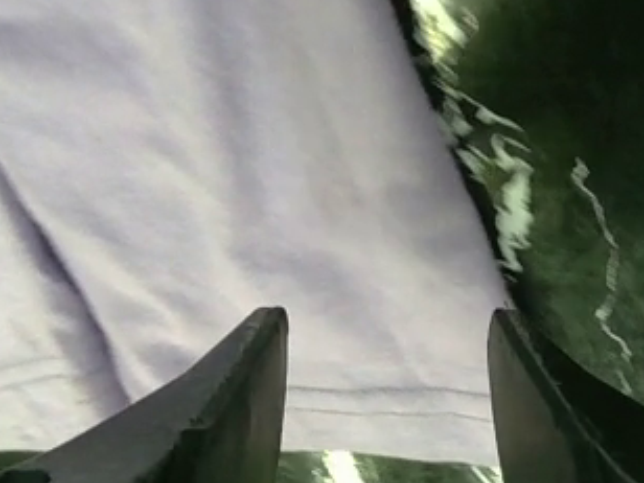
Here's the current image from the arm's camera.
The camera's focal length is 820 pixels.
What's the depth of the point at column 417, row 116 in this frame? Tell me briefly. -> Depth: 15.9 centimetres.
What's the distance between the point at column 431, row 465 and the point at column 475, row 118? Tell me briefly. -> 10.2 centimetres
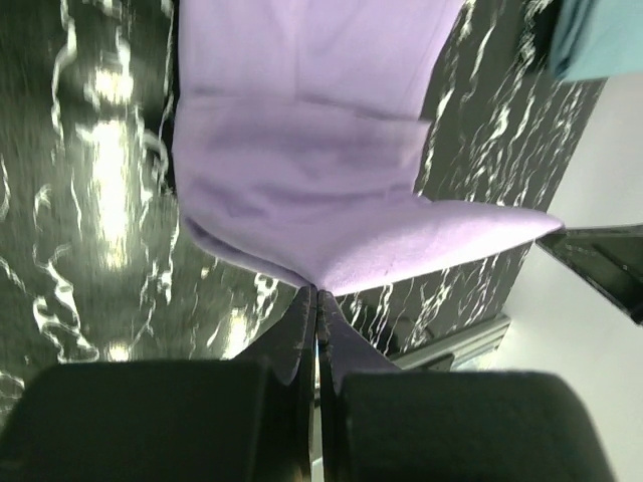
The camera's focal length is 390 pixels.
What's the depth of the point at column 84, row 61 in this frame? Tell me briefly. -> Depth: 21.1 centimetres.
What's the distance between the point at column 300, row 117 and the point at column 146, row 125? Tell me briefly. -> 10.9 centimetres
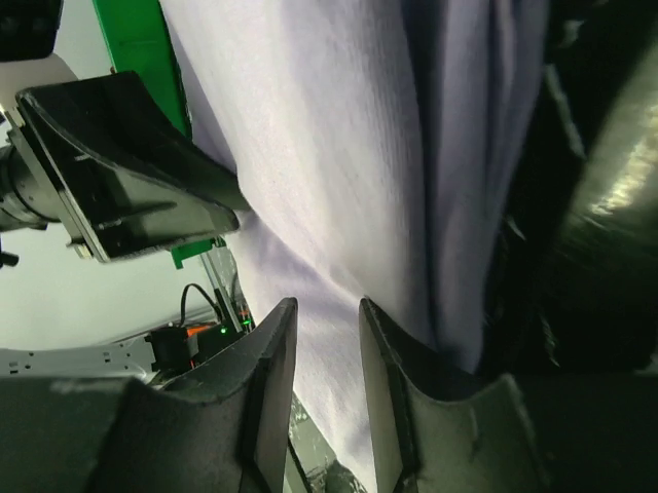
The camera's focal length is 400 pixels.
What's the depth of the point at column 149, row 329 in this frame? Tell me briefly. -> Depth: 99.8 centimetres.
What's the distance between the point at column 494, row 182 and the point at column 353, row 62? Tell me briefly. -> 4.5 centimetres
